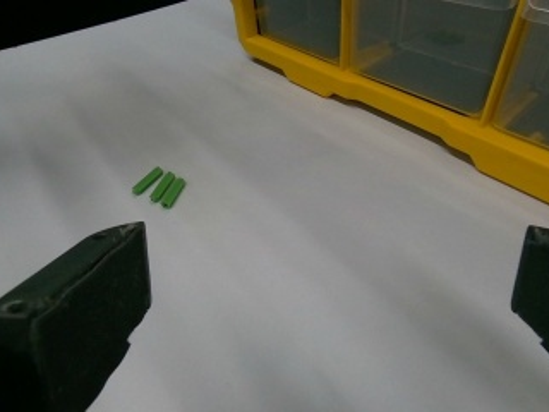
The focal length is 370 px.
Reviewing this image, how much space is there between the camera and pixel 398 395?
14.6cm

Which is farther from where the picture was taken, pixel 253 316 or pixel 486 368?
pixel 253 316

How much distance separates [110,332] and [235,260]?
13.6 centimetres

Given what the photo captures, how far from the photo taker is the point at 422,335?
0.162m

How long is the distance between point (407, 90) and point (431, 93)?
0.020m

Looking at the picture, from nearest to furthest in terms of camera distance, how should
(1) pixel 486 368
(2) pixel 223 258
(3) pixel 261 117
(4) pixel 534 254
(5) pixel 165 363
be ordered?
(4) pixel 534 254 → (1) pixel 486 368 → (5) pixel 165 363 → (2) pixel 223 258 → (3) pixel 261 117

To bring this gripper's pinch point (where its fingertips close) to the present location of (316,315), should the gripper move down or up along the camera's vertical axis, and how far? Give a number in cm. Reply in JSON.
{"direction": "down", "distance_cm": 4.5}

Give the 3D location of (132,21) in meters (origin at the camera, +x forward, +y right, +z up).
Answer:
(0.530, -0.198, 0.259)

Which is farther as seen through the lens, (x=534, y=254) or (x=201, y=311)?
(x=201, y=311)

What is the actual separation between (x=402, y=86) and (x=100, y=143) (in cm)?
24.1

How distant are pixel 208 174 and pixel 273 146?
0.172ft

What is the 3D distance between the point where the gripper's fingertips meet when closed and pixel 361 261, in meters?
0.092

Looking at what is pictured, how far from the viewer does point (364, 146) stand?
10.44 inches

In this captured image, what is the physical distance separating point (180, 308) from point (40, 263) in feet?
0.319

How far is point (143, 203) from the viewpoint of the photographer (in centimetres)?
24.9

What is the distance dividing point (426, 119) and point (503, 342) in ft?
0.500

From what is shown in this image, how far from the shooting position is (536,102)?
0.197 meters

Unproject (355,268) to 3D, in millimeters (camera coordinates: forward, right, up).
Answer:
(192, 42, -33)

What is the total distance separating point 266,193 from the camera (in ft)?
0.795

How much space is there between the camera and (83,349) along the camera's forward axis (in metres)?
0.064

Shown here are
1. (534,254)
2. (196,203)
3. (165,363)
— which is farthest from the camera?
(196,203)

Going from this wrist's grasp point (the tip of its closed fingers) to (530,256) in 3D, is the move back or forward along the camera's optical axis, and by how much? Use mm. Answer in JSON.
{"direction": "back", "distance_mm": 29}

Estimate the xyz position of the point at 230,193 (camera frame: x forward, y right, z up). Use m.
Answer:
(0.246, -0.028, 0.008)

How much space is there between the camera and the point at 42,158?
303 millimetres

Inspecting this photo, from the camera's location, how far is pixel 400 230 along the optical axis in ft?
0.675

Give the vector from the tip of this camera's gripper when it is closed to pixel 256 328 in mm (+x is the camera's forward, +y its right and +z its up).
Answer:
(64, -23, -51)
